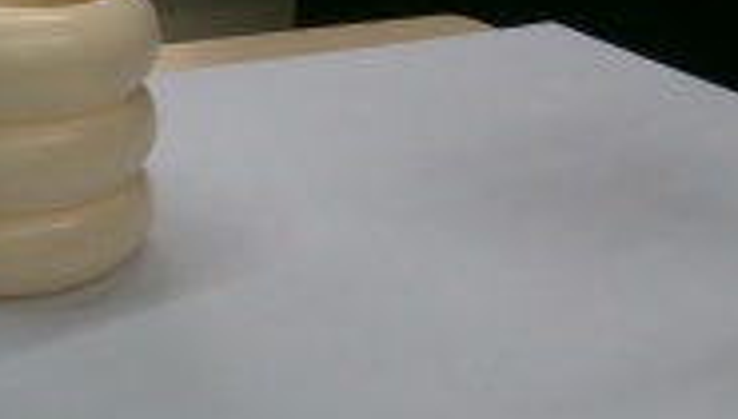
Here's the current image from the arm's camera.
Need the closer of the spot at <193, 13> and the spot at <161, 381> to the camera. Return JSON.
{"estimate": "spot at <161, 381>"}

How far off is the spot at <141, 53> from the spot at <153, 349>? Give it in centimetres. Return JSON.
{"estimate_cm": 9.8}

Is the distance from the camera to the spot at <333, 205> smaller than the distance from the camera to the spot at <153, 349>? Return JSON.
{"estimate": false}

The spot at <193, 13> to the spot at <161, 381>, how far? Give it in centimetres. Return JSON.
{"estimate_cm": 172.2}

If I'm looking through this camera, how far away is the spot at <732, 201>? Give it in centimetres. Return JSON.
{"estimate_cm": 46.9}

Distance of the spot at <141, 53> from the lens? Give it in centimetres. Return JSON.
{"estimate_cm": 28.5}

